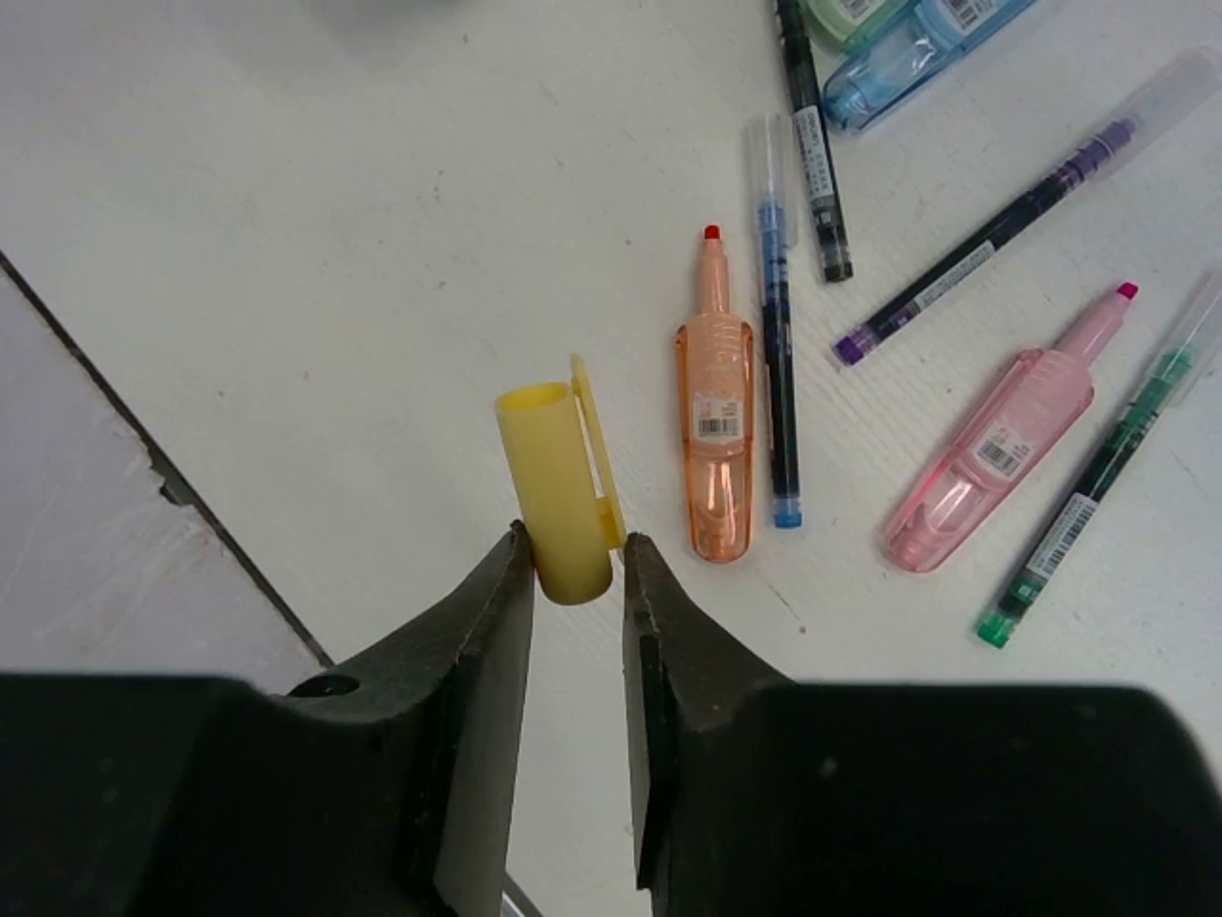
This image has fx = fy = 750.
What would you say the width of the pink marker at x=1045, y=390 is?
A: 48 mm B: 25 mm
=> B: 25 mm
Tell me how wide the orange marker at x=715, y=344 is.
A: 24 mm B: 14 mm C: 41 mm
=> A: 24 mm
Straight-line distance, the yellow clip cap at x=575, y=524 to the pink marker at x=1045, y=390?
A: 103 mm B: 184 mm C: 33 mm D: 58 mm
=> B: 184 mm
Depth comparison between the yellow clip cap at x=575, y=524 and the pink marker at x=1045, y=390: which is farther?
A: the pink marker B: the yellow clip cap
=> A: the pink marker
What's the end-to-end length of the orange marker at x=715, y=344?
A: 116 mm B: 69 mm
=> A: 116 mm
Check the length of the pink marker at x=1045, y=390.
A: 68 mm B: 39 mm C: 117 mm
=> C: 117 mm
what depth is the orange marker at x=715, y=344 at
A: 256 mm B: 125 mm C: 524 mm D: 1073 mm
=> A: 256 mm
